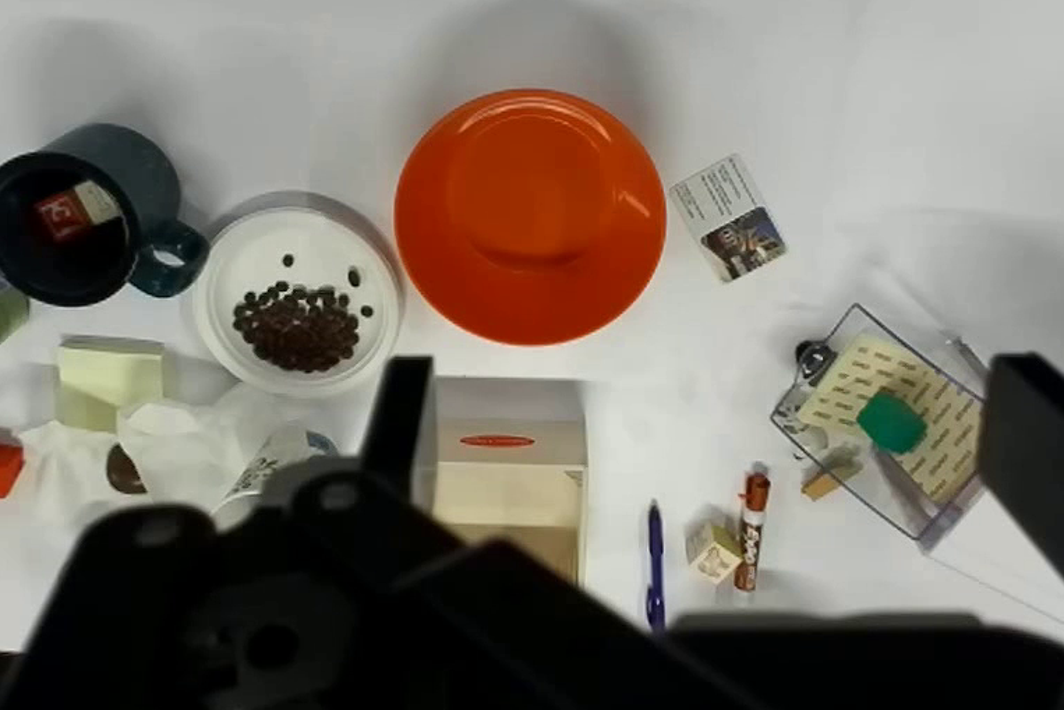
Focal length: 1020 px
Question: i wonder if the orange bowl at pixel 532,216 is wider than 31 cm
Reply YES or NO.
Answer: NO

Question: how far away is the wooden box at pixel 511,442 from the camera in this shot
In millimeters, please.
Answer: Roughly 742 mm from the viewpoint.

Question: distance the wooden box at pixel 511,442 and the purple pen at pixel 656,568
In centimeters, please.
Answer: Around 17.9 cm, point to point.

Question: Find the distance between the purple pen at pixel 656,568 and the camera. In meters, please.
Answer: About 0.817 m.

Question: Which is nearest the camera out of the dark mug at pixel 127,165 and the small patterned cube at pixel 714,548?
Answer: The dark mug is nearer the lens.

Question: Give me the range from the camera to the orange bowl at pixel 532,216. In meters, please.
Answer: I'd estimate 0.703 m.

